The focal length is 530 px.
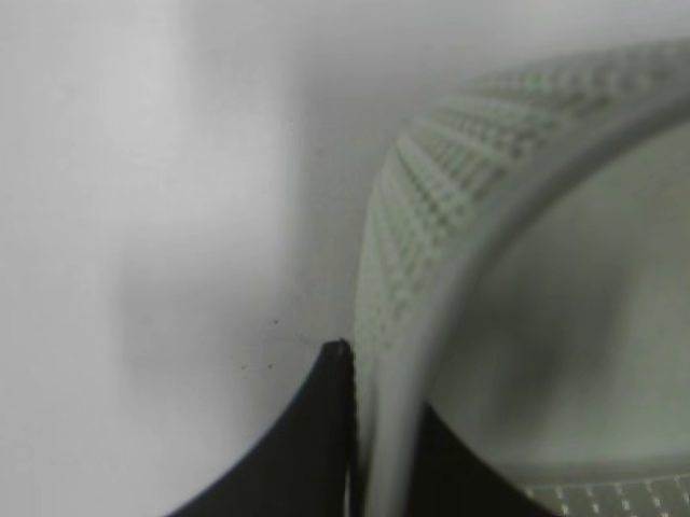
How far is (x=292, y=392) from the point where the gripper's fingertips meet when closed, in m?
0.054

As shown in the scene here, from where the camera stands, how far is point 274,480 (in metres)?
0.068

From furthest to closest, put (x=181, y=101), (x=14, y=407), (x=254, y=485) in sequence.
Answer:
(x=14, y=407), (x=181, y=101), (x=254, y=485)

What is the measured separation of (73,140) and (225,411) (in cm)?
9.1

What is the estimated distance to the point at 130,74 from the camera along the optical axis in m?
0.135

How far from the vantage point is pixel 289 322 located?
6.30 inches

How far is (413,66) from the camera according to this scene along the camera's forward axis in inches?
5.56

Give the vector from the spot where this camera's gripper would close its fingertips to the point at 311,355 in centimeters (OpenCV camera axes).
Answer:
(-1.4, 0.2, 4.4)

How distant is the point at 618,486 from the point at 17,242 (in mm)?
201

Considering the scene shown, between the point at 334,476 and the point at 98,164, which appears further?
the point at 98,164

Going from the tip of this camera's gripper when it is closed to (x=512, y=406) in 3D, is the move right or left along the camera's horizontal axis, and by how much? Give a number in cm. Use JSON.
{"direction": "right", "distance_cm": 4.9}

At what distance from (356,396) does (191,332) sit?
7.1 cm

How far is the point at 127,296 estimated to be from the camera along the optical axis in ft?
0.502

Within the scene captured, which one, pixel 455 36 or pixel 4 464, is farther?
pixel 4 464

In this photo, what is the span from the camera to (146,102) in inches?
5.42

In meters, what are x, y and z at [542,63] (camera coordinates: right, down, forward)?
(0.053, -0.049, 0.144)

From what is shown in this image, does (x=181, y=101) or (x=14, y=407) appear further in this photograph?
(x=14, y=407)

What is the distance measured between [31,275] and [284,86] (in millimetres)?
87

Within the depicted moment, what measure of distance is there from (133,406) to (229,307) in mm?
44

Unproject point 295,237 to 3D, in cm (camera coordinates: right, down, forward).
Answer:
(-1.5, -0.2, 15.2)

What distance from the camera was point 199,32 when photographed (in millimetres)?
134

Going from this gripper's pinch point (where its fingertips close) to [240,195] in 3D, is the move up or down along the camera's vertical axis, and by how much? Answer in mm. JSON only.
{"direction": "up", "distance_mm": 46}

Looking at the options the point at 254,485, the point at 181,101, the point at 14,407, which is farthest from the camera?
the point at 14,407

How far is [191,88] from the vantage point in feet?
0.451

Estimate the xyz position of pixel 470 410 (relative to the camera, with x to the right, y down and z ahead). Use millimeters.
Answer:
(38, 52, 166)

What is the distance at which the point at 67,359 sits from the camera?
0.514ft

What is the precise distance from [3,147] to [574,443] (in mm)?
190
